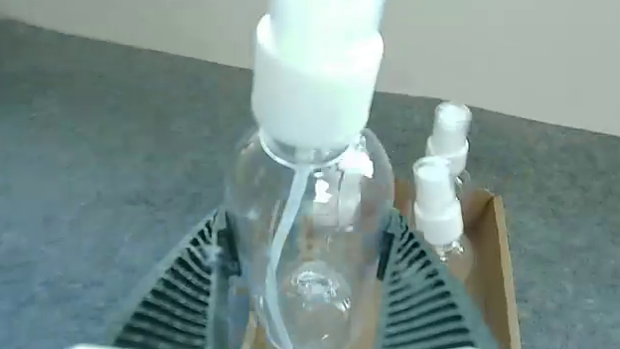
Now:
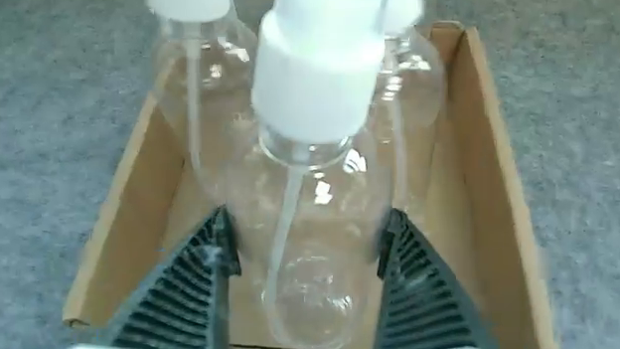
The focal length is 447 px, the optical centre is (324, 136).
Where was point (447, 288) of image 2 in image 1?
on the gripper
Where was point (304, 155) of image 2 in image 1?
moved
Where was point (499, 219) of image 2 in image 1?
[503, 340]
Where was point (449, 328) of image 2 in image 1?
on the gripper
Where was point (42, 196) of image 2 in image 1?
hidden
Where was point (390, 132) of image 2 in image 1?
hidden
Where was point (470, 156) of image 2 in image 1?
[490, 288]
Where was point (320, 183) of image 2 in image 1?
moved
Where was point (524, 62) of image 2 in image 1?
[538, 212]
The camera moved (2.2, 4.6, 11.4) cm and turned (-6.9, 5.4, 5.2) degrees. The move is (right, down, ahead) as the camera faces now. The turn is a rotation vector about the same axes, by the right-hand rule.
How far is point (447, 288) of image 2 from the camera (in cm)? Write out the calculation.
In image 1: it moves with the camera, so can't triangulate
Depth by eye ≈ 9.1 cm
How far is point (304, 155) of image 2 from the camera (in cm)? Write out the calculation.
In image 1: it moved, so can't triangulate
Depth by eye ≈ 8.9 cm
